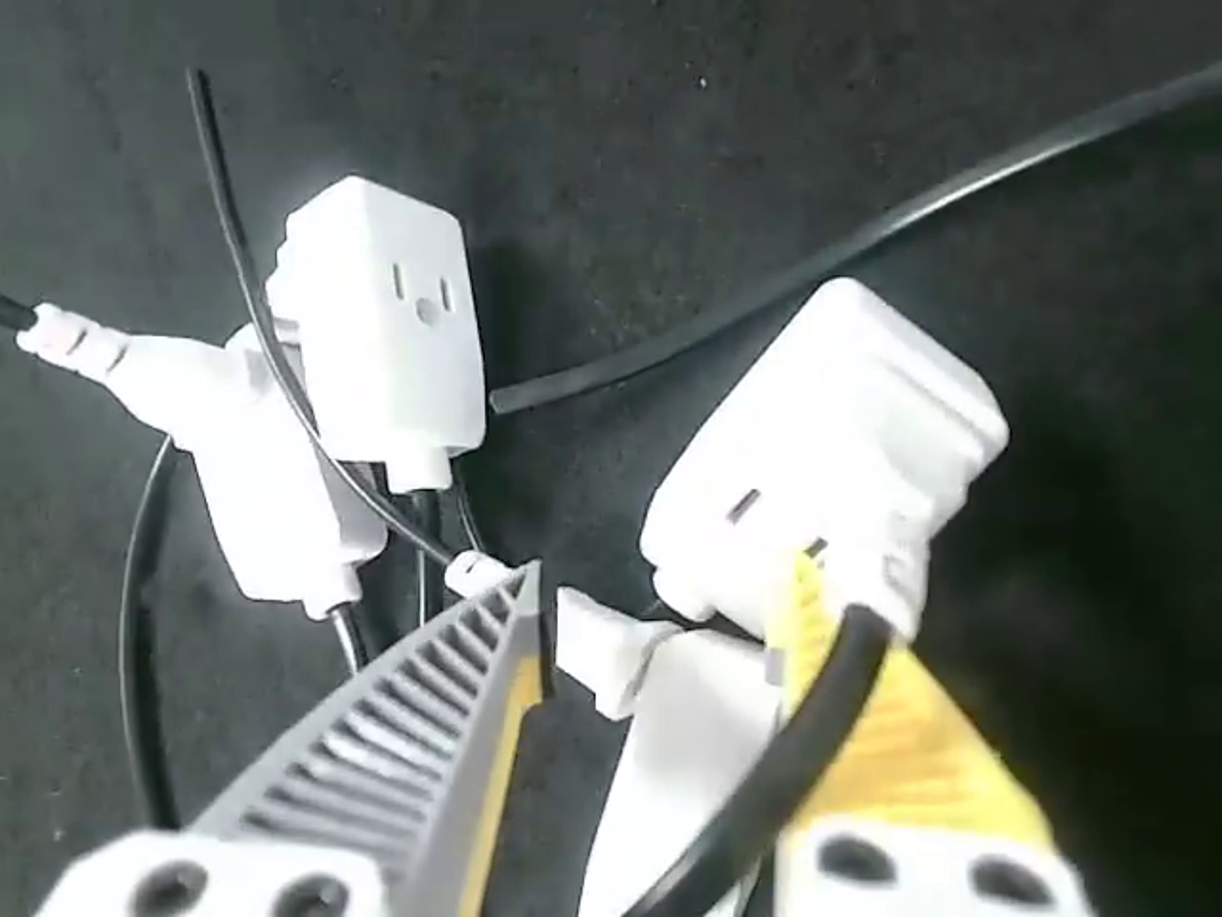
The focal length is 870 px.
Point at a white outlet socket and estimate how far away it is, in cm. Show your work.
Position in the image: (821, 469)
Endpoints: (741, 624), (941, 344)
Span in the image = √((941 - 741)² + (624 - 344)²) = 344 px
Real span ≈ 4.9 cm
Depth = focal length × real span / span in the image = 870 × 4.9 / 344 = 12.4 cm
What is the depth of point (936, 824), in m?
0.08
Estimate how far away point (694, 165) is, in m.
0.17
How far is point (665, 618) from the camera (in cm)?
15.5
